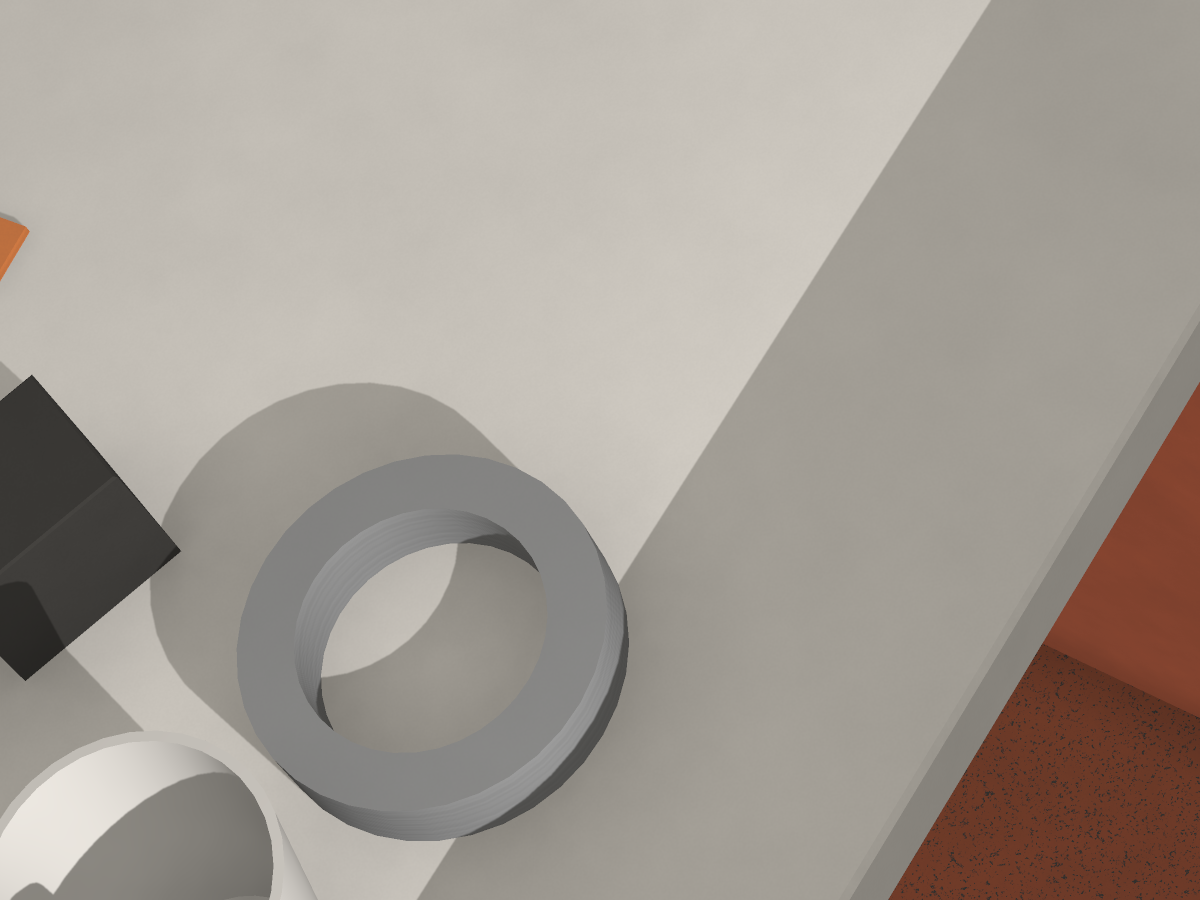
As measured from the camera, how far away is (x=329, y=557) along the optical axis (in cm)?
112.1

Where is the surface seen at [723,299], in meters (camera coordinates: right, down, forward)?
(0.037, -0.045, 1.152)

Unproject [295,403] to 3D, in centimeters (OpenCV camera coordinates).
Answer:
(-9.3, -1.4, 117.6)

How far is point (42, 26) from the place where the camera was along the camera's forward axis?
126.8 cm

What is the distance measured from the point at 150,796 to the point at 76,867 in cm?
2.9

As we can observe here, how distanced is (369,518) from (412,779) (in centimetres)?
8.5

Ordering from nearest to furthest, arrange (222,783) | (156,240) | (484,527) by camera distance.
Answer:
(222,783)
(484,527)
(156,240)

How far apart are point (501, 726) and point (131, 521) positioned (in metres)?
0.14

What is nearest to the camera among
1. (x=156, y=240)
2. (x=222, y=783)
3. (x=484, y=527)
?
(x=222, y=783)

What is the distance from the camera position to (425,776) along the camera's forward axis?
108.1 centimetres

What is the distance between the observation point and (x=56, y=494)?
1.12 meters

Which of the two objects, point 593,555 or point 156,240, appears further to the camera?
point 156,240

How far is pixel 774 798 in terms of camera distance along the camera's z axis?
1076 millimetres

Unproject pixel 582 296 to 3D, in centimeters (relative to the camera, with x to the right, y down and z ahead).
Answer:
(-0.5, -4.6, 116.6)

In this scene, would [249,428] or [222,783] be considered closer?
[222,783]

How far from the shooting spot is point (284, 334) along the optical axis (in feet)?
3.90

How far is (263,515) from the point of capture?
1.16 m

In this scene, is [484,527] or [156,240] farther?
[156,240]

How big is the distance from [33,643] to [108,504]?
5.4cm

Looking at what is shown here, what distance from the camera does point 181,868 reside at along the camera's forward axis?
1087 millimetres

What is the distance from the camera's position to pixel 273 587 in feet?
3.68

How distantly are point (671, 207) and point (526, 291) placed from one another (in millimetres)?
51

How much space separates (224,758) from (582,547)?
0.13 meters
